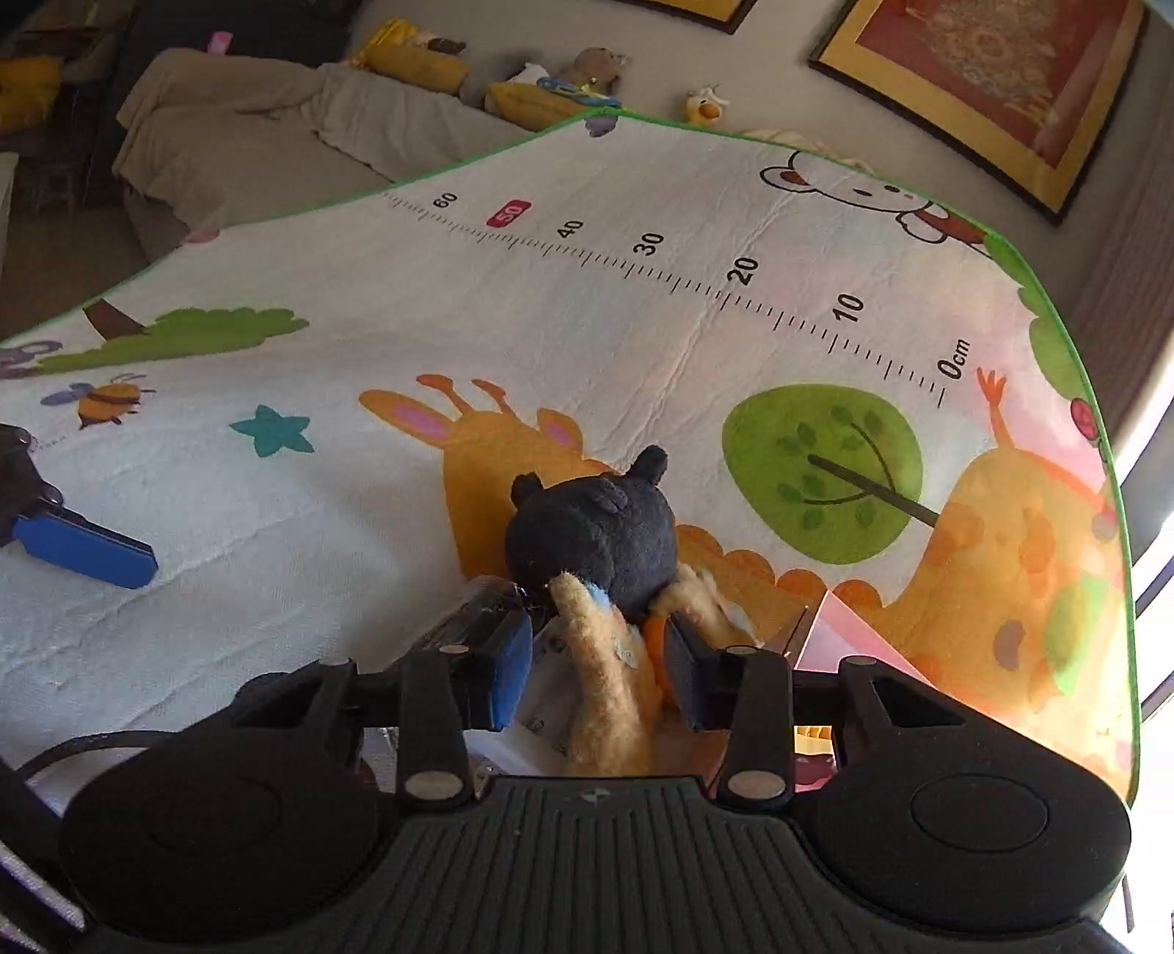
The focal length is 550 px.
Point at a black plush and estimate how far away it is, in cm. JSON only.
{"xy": [605, 528], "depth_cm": 22.4}
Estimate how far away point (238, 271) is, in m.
0.455
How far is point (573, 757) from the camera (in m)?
0.160
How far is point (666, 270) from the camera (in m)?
0.467
